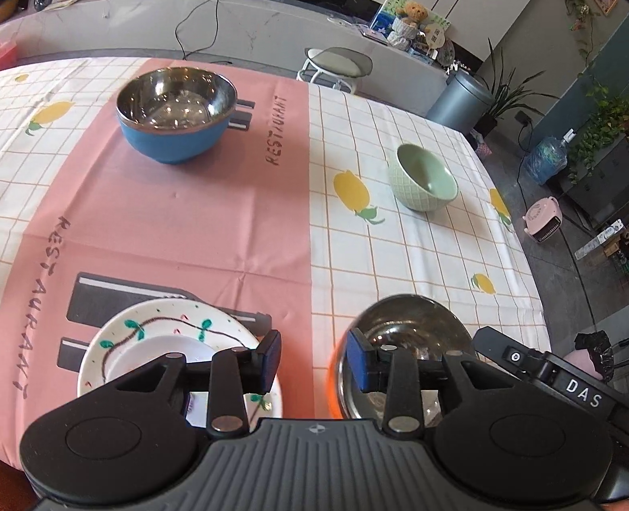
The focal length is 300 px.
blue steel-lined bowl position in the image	<176, 112>
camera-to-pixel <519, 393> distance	0.06 meters
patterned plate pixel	<153, 322>
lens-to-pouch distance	not in view
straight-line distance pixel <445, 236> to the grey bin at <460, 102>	1.22 meters
